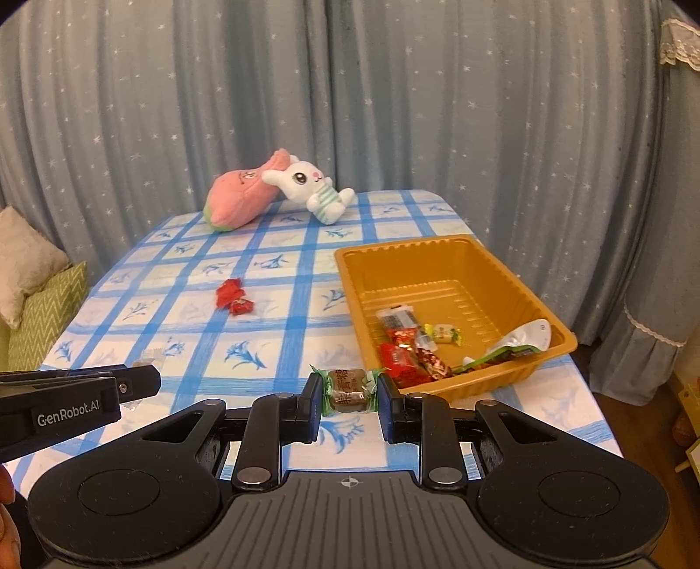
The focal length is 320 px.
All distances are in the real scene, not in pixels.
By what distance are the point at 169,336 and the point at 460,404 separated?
389 millimetres

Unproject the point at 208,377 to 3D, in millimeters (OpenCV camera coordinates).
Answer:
(-166, 87, 355)

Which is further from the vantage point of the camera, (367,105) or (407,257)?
(367,105)

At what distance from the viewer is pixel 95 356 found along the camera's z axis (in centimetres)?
38.3

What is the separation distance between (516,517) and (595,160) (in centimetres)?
119.0

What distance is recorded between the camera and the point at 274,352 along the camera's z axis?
0.384 m

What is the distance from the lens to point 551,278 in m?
1.076

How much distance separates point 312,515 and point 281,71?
0.874 m

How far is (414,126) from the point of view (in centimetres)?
81.4

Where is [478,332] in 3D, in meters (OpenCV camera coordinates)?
(0.162, 0.036, 0.387)

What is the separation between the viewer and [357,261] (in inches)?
17.88

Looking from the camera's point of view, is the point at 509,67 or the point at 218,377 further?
the point at 509,67

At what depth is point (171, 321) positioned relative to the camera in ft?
1.464

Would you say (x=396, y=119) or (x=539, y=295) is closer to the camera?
(x=396, y=119)

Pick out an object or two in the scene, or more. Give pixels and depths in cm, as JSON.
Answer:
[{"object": "orange plastic tray", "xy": [486, 263], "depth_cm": 41.4}, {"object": "checked counter", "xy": [280, 346], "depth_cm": 39.3}, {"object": "green-wrapped brown candy", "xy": [348, 388], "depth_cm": 13.0}]

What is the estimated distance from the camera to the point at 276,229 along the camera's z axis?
2.260 ft

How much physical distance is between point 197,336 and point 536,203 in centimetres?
109.6

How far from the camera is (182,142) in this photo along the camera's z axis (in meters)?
0.773
